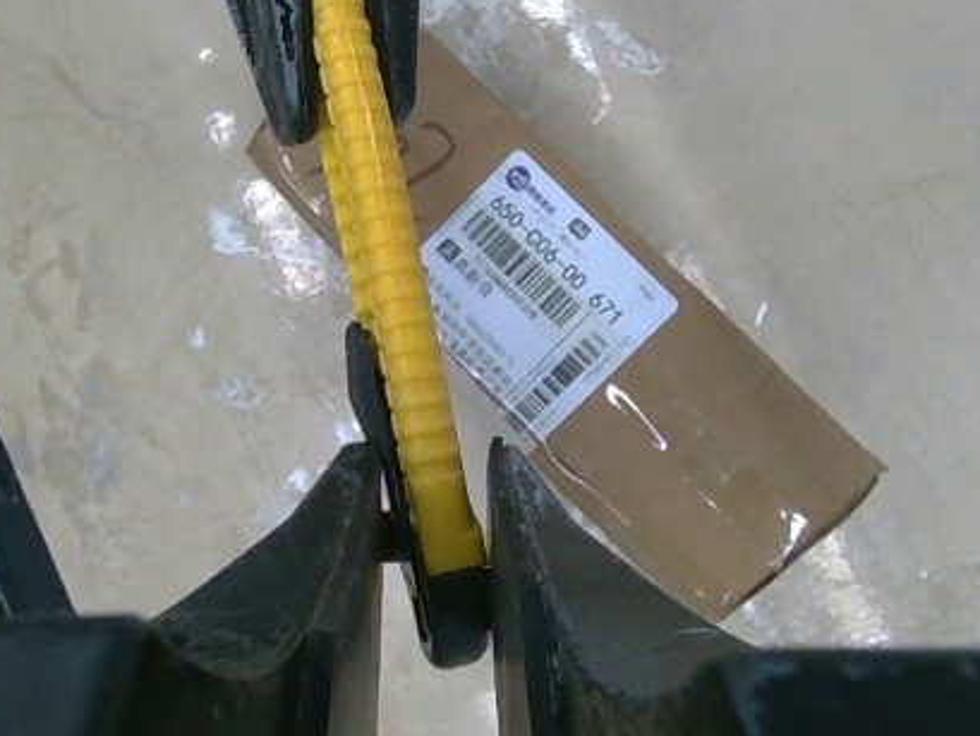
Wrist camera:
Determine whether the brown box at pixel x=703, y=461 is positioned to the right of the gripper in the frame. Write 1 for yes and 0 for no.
1
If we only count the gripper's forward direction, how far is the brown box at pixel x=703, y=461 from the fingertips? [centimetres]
8.4 centimetres
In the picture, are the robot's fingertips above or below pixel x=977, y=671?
above
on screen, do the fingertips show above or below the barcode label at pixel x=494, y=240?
below
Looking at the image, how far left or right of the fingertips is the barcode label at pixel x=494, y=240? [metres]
0.017 metres to the right
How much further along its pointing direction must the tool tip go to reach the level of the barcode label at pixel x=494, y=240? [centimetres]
14.9 centimetres
